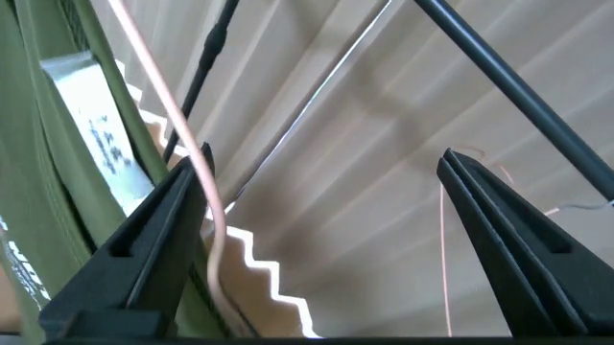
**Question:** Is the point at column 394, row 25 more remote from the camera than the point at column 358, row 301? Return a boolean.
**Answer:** false

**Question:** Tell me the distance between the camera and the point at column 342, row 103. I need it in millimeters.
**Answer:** 685

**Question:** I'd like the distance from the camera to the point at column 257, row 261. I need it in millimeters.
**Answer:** 1182

